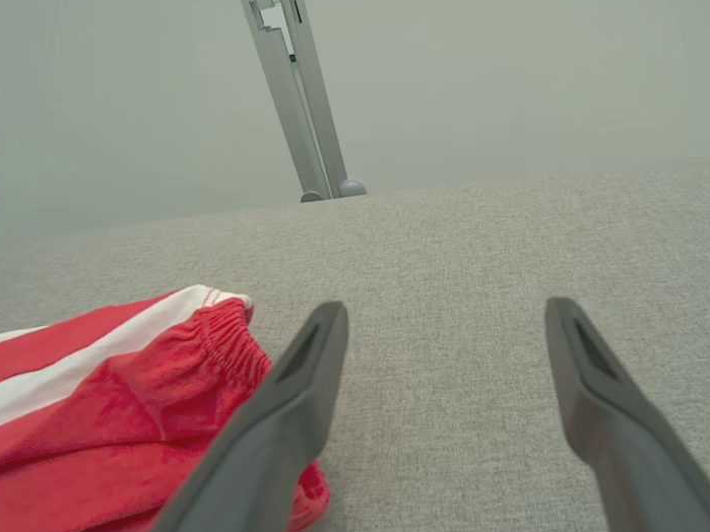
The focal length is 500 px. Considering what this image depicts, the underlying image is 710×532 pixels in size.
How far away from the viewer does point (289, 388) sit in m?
0.085

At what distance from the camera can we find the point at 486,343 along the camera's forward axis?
25.6 centimetres

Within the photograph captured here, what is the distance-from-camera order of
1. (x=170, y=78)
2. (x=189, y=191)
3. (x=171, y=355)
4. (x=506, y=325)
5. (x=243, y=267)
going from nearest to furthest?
(x=171, y=355)
(x=506, y=325)
(x=243, y=267)
(x=170, y=78)
(x=189, y=191)

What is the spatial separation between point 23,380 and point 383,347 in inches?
6.45

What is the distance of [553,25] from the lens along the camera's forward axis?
0.623 metres

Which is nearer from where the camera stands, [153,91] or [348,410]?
[348,410]

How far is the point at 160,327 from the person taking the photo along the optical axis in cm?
22.3

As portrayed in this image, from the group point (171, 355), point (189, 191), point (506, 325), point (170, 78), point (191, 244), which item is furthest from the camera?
point (189, 191)

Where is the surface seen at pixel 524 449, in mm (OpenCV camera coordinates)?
(71, 78, 202)

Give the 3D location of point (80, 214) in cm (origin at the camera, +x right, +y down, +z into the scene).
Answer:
(-43.1, -8.1, 85.8)

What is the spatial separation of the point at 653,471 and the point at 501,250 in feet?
0.876

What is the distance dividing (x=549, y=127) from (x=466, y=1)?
206 millimetres

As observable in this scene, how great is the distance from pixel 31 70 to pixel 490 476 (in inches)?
31.73

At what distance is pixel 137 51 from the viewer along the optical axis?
27.65 inches

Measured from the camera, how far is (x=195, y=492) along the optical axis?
0.221 ft

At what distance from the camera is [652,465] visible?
66mm

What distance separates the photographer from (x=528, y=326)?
25.9cm

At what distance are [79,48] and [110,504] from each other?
2.270ft

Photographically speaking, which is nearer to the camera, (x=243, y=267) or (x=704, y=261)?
(x=704, y=261)

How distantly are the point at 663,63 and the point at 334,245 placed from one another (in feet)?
1.844

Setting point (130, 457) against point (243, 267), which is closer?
point (130, 457)

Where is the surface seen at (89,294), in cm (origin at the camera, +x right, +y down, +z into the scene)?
(-18.7, 2.1, 38.2)

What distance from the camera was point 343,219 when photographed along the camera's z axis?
1.370ft
